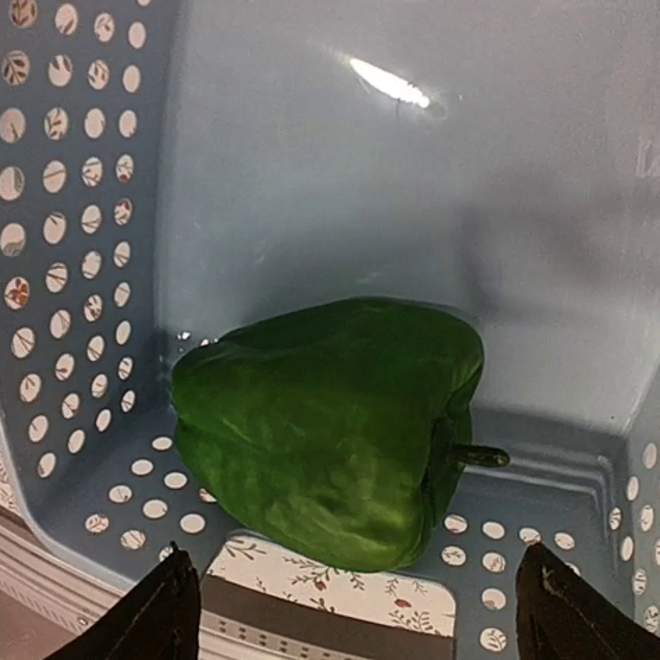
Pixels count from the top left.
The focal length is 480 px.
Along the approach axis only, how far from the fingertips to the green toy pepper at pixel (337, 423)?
The forward offset of the green toy pepper at pixel (337, 423) from the gripper's fingertips along the gripper's pointing direction is 3.1 centimeters.

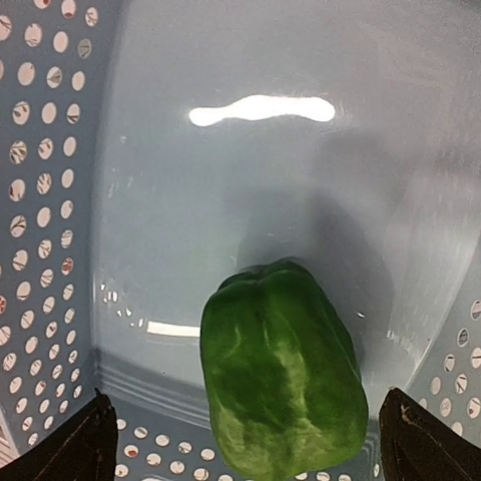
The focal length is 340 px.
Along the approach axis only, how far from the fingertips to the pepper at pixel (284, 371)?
The forward offset of the pepper at pixel (284, 371) from the gripper's fingertips along the gripper's pointing direction is 2.0 centimeters.

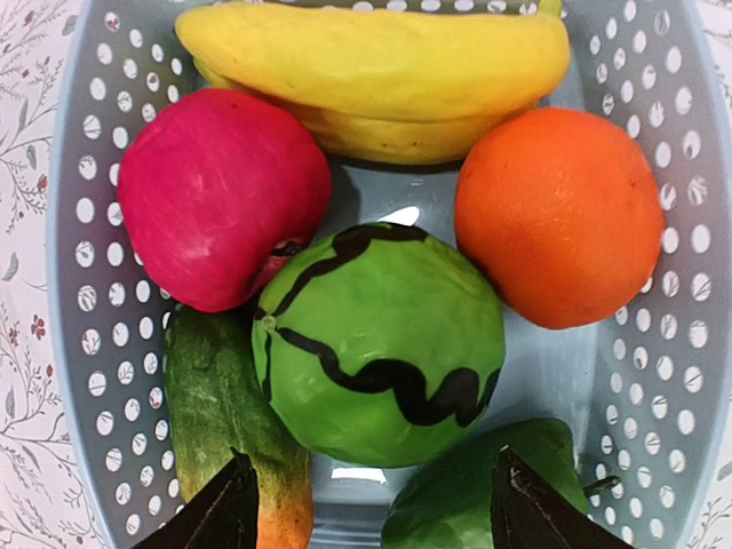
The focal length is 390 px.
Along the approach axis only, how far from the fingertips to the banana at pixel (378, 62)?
The forward offset of the banana at pixel (378, 62) from the gripper's fingertips along the gripper's pointing direction is 5.3 centimeters.

